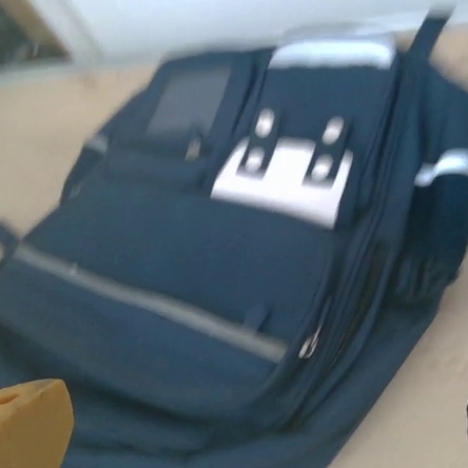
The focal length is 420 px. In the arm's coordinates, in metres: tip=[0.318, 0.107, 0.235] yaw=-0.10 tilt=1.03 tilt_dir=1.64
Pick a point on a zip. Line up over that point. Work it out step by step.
Zip: pixel (271, 348)
Spot straight below the gripper: (360, 466)
Offset right in the picture ≈ -0.038 m
Offset up in the picture ≈ 0.058 m
Picture right, in the arm's axes = (cos(yaw), sin(yaw)) = (cos(-0.10), sin(-0.10)) = (0.995, -0.100)
Picture up, in the arm's axes = (-sin(yaw), cos(yaw)) = (0.100, 0.995)
Move = offset right × picture right + offset up × picture up = -0.038 × (0.995, -0.100) + 0.058 × (0.100, 0.995) = (-0.032, 0.062) m
Target = tip + move = (0.318, 0.107) + (-0.032, 0.062) = (0.286, 0.169) m
Distance to move = √((-0.032)² + 0.062²) = 0.070 m
Lined up to begin with (within 0.02 m)? 0.070 ≥ 0.02, so no
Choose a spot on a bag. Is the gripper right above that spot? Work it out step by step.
Bag: pixel (247, 253)
Spot straight below the gripper: (360, 466)
Offset right in the picture ≈ -0.058 m
Offset up in the picture ≈ 0.130 m
Picture right, in the arm's axes = (cos(yaw), sin(yaw)) = (cos(-0.10), sin(-0.10)) = (0.995, -0.100)
Picture up, in the arm's axes = (-sin(yaw), cos(yaw)) = (0.100, 0.995)
Move = offset right × picture right + offset up × picture up = -0.058 × (0.995, -0.100) + 0.130 × (0.100, 0.995) = (-0.045, 0.135) m
Target = tip + move = (0.318, 0.107) + (-0.045, 0.135) = (0.273, 0.242) m
Distance to move = √((-0.045)² + 0.135²) = 0.142 m
Lined up (within 0.02 m)? 0.142 ≥ 0.02, so no
